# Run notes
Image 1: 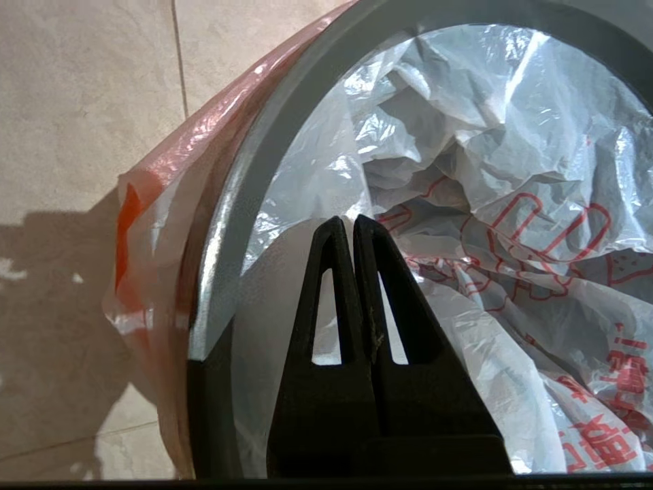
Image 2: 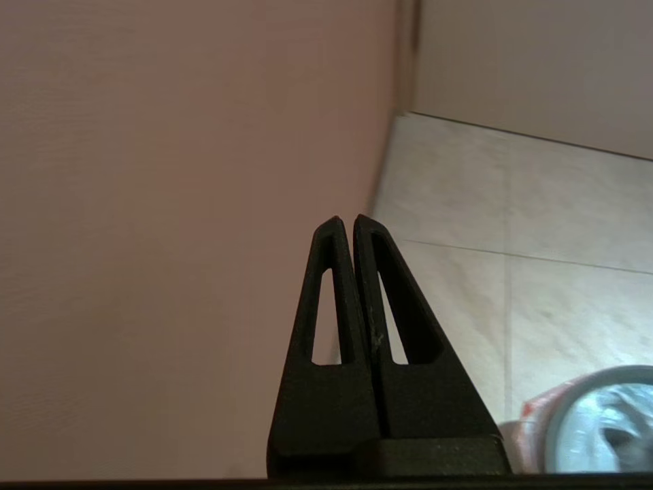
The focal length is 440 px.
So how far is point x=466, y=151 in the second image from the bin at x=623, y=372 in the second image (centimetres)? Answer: Somewhere around 84.1 cm.
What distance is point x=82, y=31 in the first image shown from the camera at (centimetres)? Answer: About 36.3 cm.
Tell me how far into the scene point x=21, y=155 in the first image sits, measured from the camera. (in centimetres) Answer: 34.4 cm.
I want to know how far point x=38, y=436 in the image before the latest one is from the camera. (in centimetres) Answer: The depth is 34.1 cm.
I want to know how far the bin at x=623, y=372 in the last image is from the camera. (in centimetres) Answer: Depth: 49.7 cm.
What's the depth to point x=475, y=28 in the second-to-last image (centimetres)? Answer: About 15.2 cm from the camera.
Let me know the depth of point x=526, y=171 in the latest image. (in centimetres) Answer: Its depth is about 117.1 cm.
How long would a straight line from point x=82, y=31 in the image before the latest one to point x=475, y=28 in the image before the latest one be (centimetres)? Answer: Around 34.8 cm.
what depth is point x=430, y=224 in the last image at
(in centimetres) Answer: Approximately 105.9 cm.
